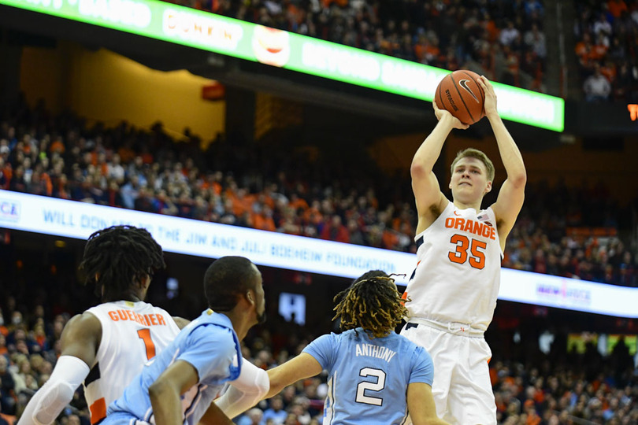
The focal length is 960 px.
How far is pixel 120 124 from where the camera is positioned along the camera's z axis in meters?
18.1

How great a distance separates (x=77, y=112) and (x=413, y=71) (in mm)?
7992

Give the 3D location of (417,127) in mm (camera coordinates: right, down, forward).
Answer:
(2521, -2179, 24359)

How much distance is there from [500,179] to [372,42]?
8098 mm

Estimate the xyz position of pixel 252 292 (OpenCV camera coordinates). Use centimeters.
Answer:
(-26, 32, 378)

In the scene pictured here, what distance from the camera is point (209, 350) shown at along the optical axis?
141 inches

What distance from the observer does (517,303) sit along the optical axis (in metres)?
20.5

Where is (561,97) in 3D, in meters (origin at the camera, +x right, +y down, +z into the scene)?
(5.61, -2.67, 22.12)

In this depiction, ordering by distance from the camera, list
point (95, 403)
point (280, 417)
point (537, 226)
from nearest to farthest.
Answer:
point (95, 403) < point (280, 417) < point (537, 226)

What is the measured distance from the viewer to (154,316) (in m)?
4.12

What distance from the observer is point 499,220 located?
559 centimetres

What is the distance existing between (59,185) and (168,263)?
4.21 metres

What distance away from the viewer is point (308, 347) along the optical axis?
452cm

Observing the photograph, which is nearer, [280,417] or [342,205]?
[280,417]

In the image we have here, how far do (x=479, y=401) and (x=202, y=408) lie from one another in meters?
1.86

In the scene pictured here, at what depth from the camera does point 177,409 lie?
11.2 ft

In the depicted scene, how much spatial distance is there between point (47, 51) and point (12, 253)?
21.9ft

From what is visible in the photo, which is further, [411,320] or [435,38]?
[435,38]

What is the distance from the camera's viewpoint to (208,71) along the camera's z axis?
18656 millimetres

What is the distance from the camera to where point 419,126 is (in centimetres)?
2416

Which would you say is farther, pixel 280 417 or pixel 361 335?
pixel 280 417

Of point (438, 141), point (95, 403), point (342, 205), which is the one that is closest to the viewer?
point (95, 403)

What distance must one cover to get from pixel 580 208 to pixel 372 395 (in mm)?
21055
